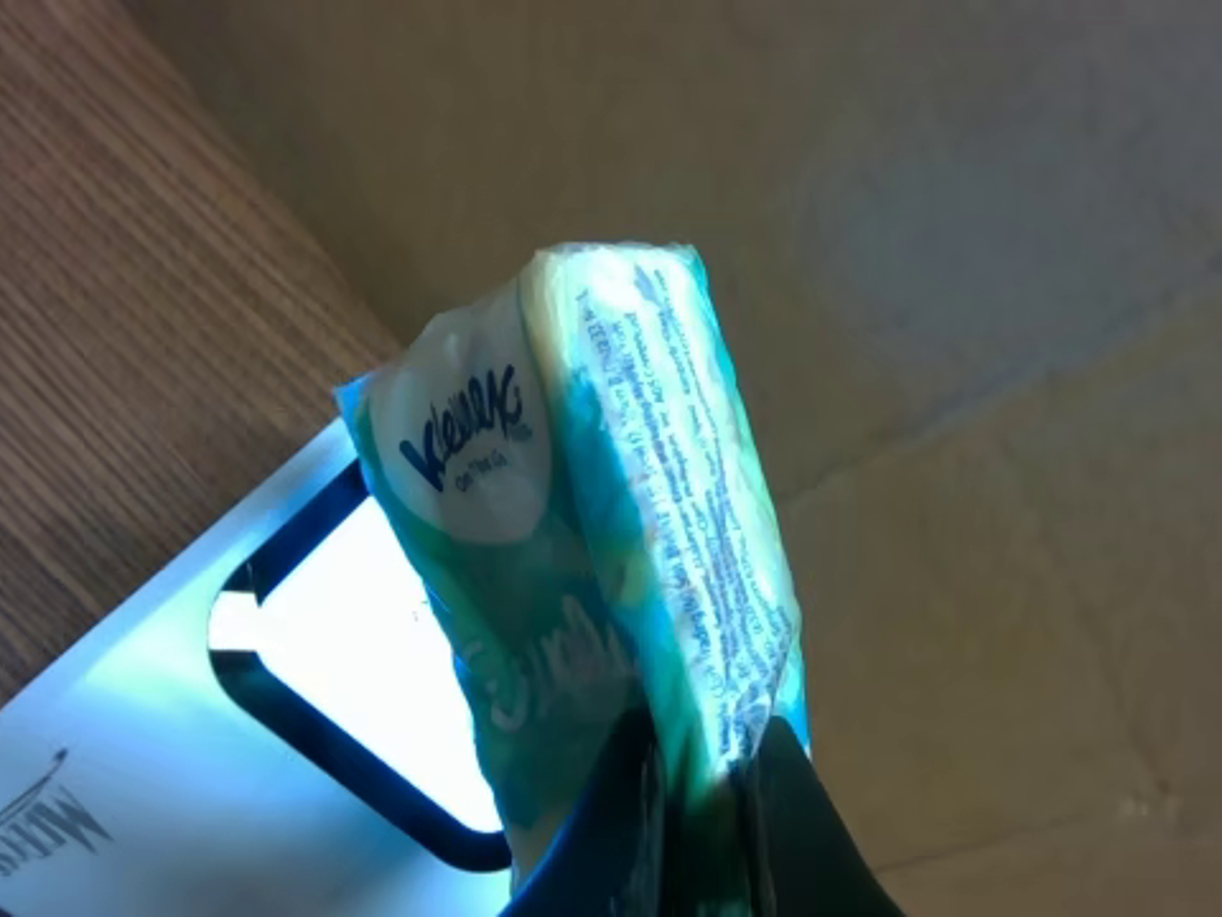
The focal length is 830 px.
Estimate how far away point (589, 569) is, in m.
0.084
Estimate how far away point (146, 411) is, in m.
0.197
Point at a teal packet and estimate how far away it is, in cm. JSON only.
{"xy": [551, 434], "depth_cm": 8.0}
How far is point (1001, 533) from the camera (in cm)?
23.8
